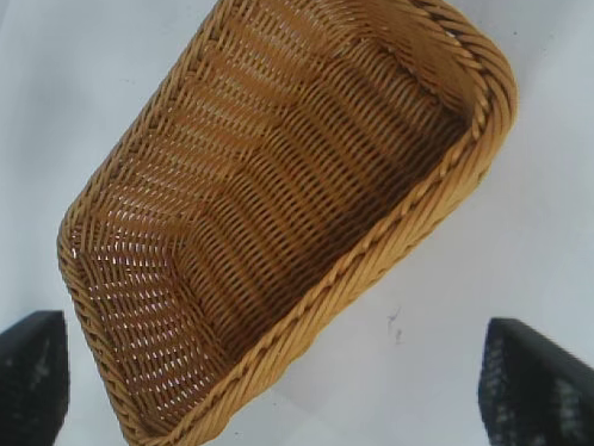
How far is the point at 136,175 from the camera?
39.0cm

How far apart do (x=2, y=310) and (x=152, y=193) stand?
27.4 cm

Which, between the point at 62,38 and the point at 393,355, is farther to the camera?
the point at 62,38

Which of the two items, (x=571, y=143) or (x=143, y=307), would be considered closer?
(x=571, y=143)

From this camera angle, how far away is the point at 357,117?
1.229ft

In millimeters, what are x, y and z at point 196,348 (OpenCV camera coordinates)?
(-67, 83, 407)

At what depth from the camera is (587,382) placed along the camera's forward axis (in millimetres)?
96

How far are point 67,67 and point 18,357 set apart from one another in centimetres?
54.2

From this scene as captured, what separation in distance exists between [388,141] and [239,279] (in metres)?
0.137

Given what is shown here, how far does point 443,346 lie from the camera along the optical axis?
13.00 inches

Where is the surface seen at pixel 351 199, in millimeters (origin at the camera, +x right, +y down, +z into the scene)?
(33, -14, 370)

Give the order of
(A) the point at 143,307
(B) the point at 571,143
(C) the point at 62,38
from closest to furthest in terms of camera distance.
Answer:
(B) the point at 571,143 < (A) the point at 143,307 < (C) the point at 62,38

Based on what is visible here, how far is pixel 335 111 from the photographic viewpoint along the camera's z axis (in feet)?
1.261

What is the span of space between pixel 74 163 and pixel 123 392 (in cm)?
27.0

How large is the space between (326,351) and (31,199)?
0.358 m

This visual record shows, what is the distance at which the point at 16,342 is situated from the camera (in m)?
0.100

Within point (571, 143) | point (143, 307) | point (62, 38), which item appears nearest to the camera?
point (571, 143)

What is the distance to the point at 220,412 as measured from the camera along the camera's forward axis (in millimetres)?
309

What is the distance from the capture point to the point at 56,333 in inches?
4.43

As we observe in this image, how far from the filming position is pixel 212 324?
1.376ft

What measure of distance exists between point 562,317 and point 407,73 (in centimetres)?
15.9

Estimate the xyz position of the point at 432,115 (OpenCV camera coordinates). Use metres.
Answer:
(0.076, -0.061, 0.347)

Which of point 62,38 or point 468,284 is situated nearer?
point 468,284
